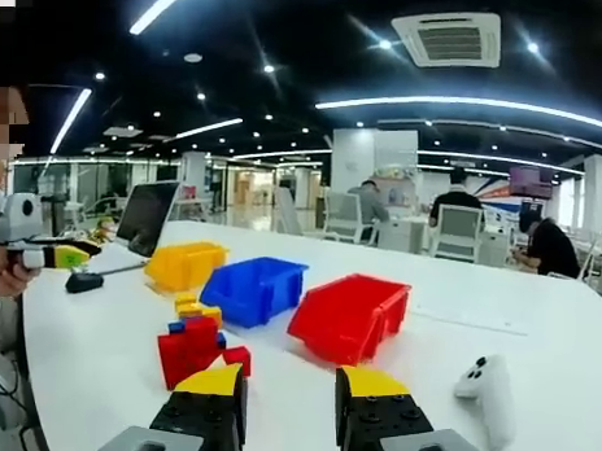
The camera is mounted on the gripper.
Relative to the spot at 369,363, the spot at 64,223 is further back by 0.65 meters.
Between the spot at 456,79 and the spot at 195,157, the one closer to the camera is the spot at 456,79.
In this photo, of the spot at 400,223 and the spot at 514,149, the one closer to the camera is the spot at 400,223.
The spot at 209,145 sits 4.93 meters from the camera.
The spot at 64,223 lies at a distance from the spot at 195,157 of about 4.12 meters.
